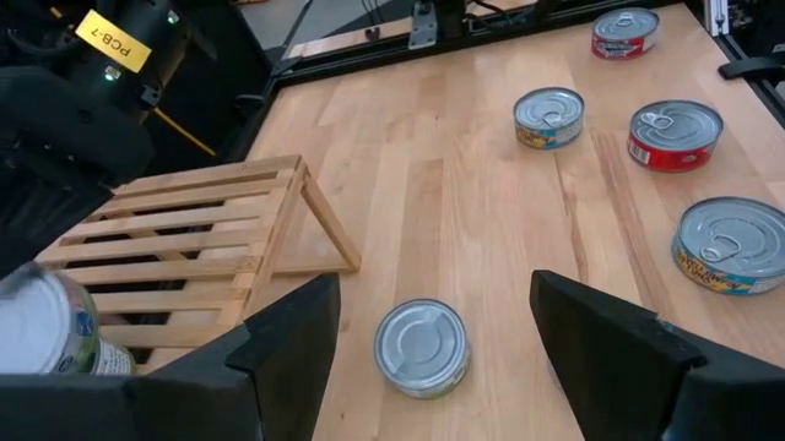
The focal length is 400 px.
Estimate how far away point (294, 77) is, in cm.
79.0
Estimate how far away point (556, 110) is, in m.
0.496
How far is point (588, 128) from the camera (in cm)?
50.6
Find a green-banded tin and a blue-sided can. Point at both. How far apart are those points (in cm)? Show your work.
Green-banded tin: pixel (421, 343), depth ≈ 35.4 cm
Blue-sided can: pixel (729, 250), depth ≈ 33.1 cm
Gap across the image ≈ 27.2 cm
Depth gap = 35.4 − 33.1 = 2.3 cm
Distance = √(gap across the image² + depth gap²) = √(27.2² + 2.3²) = 27.3 cm
